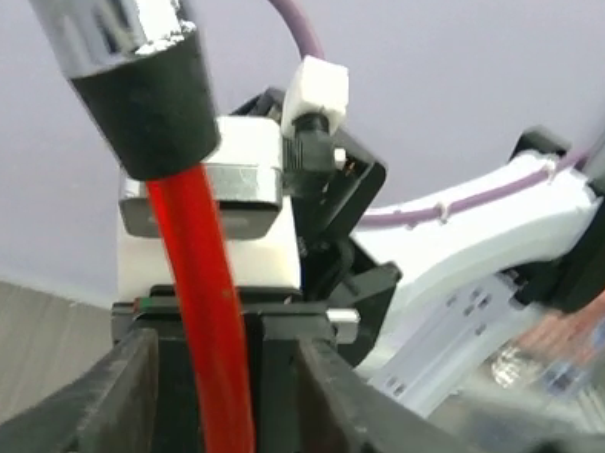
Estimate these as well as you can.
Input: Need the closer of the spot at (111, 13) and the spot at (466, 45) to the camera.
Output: Going with the spot at (111, 13).
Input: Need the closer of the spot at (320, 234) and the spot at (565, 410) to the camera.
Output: Going with the spot at (320, 234).
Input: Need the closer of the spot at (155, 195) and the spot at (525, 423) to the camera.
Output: Going with the spot at (155, 195).
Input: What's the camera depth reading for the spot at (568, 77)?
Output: 71.1 cm, roughly.
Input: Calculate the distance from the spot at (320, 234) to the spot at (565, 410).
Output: Estimated: 88.9 cm.
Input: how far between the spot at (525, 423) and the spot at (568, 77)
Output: Best guess: 50.5 cm.
